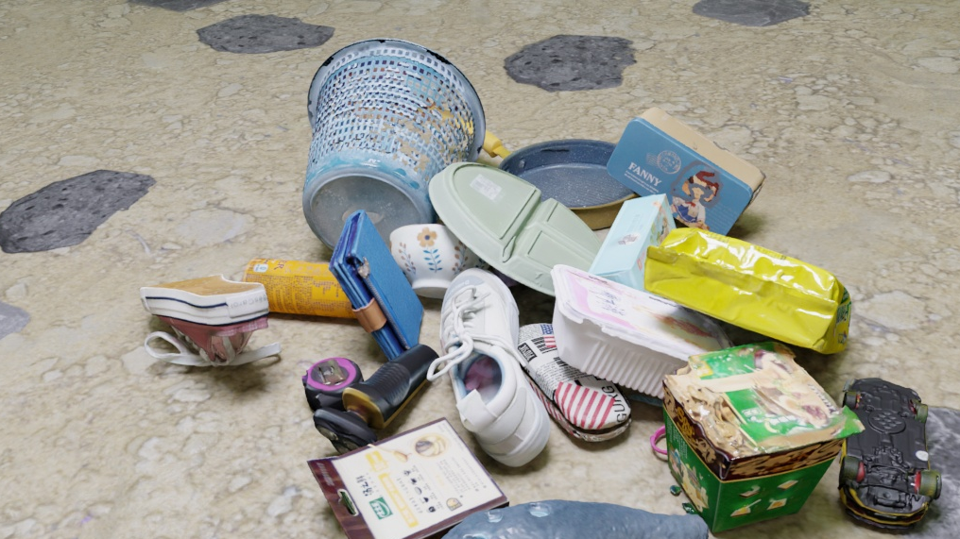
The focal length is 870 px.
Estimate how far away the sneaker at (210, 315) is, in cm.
87.1
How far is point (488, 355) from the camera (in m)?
0.748
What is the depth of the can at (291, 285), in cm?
93.6
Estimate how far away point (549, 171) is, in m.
1.117
